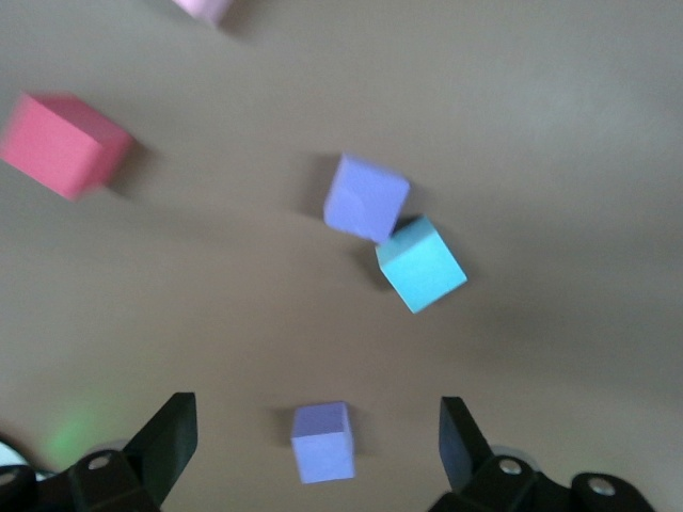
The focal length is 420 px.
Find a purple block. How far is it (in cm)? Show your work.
Position in the image: (366, 197)
Edge pixels: (331, 187), (399, 212)
Size in the image = √((399 − 331)² + (212 − 187)²) = 72 px
Real size ≈ 6.4 cm
Distance = focal length × real size / size in the image = 420 × 6.4 / 72 = 37.3 cm
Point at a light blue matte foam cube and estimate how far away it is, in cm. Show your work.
Position in the image: (416, 260)
Edge pixels: (397, 231), (439, 297)
Size in the image = √((439 − 397)² + (297 − 231)²) = 78 px
Real size ≈ 7.7 cm
Distance = focal length × real size / size in the image = 420 × 7.7 / 78 = 41.5 cm
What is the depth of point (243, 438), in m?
0.524
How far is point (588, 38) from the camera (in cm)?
37.3
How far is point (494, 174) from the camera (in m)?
0.415
